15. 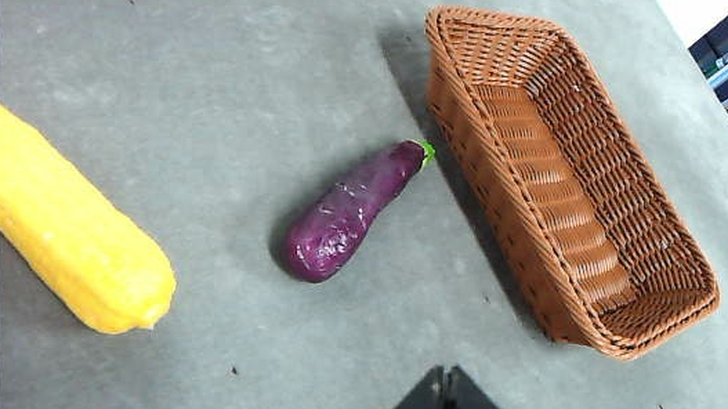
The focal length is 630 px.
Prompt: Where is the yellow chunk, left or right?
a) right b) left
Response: b

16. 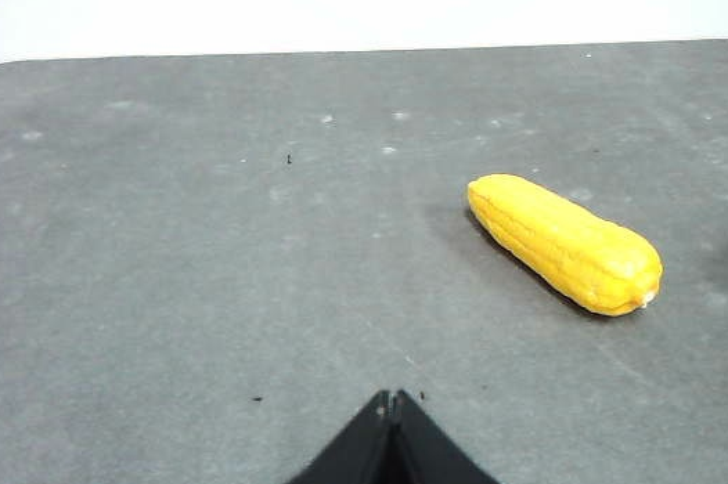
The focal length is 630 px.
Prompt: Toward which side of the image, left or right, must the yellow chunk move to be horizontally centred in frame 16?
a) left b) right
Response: a

